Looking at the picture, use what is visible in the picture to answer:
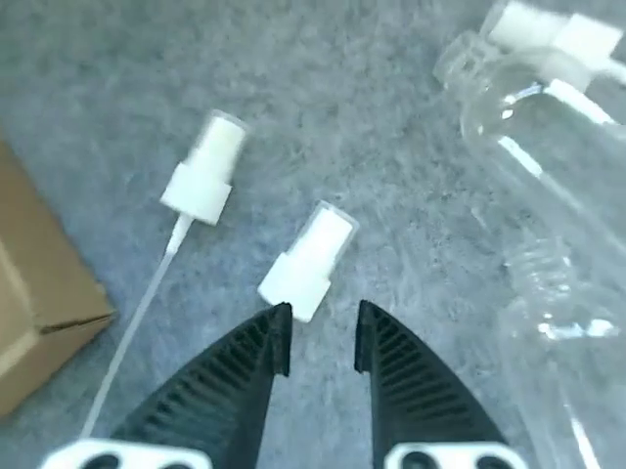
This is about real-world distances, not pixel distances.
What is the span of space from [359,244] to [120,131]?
11.6cm

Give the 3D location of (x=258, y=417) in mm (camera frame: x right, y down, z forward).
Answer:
(-14, 39, 95)

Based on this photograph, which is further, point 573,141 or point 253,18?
point 253,18

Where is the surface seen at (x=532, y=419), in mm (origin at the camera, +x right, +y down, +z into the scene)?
(73, 64, 154)

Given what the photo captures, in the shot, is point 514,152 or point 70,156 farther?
point 70,156

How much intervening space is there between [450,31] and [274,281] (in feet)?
0.376

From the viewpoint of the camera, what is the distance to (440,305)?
0.533 feet

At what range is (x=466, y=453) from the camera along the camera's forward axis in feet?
0.246

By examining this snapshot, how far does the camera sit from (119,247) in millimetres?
191

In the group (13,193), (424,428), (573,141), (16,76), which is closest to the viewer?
(424,428)

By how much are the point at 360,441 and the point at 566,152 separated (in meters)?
0.129

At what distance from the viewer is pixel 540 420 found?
15.4 cm

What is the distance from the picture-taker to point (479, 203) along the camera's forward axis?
0.529 feet

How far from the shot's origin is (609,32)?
0.458 ft

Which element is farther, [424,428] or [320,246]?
[320,246]

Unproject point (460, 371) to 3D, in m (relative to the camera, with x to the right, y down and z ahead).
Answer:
(0.049, 0.050, 0.160)

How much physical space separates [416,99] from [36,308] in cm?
15.4

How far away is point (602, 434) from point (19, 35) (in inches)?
11.62

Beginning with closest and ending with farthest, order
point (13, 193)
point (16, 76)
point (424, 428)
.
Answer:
point (424, 428)
point (13, 193)
point (16, 76)

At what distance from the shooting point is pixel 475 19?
16.5cm

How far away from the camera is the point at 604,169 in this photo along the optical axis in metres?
0.153

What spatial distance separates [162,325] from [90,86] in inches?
4.40

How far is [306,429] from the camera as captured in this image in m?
0.171
